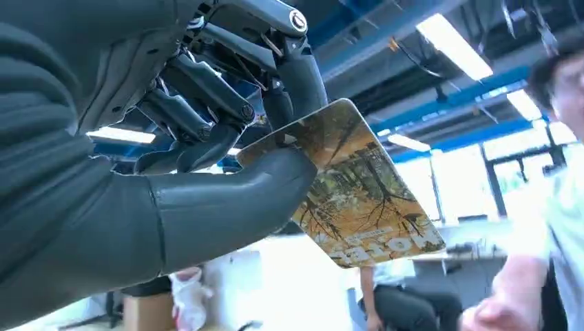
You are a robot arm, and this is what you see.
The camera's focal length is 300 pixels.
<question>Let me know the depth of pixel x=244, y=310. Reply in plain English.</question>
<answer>Estimated at 34.6 inches.</answer>
